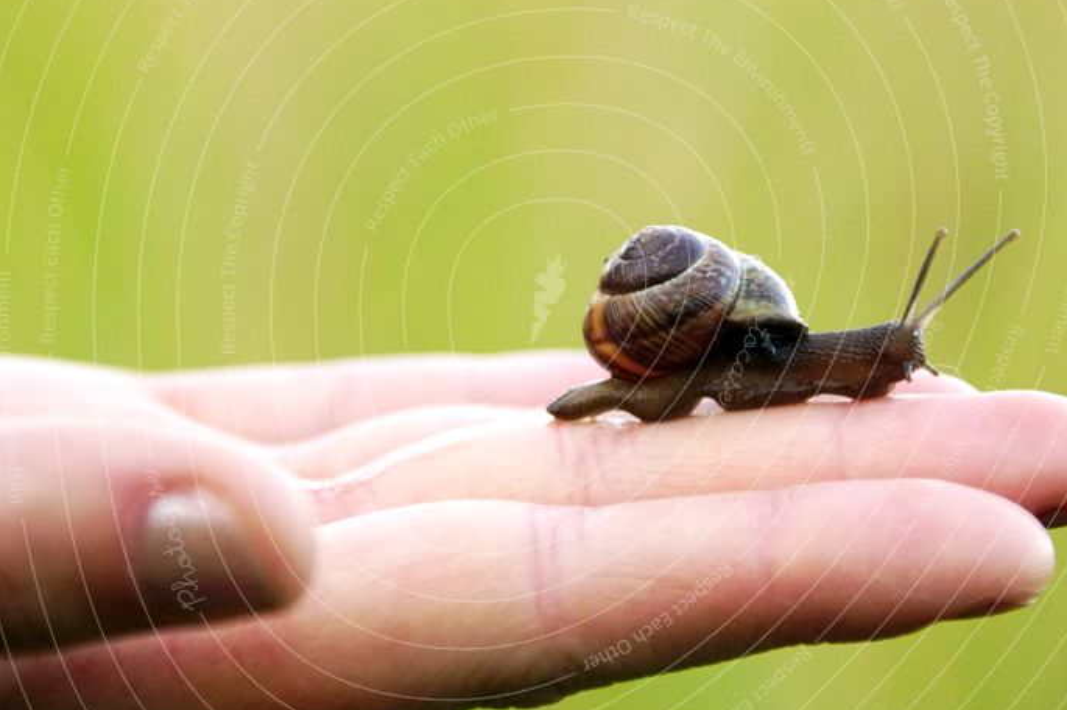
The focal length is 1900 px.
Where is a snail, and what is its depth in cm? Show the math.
Location: (734, 330)
Edges: (584, 335), (1014, 237)
Apparent size = √((1014 − 584)² + (335 − 237)²) = 441 px
Real size ≈ 4.1 cm
Distance = focal length × real size ÷ apparent size = 1900 × 4.1 ÷ 441 = 17.7 cm
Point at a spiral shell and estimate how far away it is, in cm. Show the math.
Location: (679, 302)
Edges: (584, 321), (784, 281)
Apparent size = √((784 − 584)² + (321 − 281)²) = 204 px
Real size ≈ 1.9 cm
Distance = focal length × real size ÷ apparent size = 1900 × 1.9 ÷ 204 = 17.7 cm
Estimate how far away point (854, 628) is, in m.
0.152
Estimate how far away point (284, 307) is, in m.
0.202
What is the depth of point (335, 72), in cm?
19.5
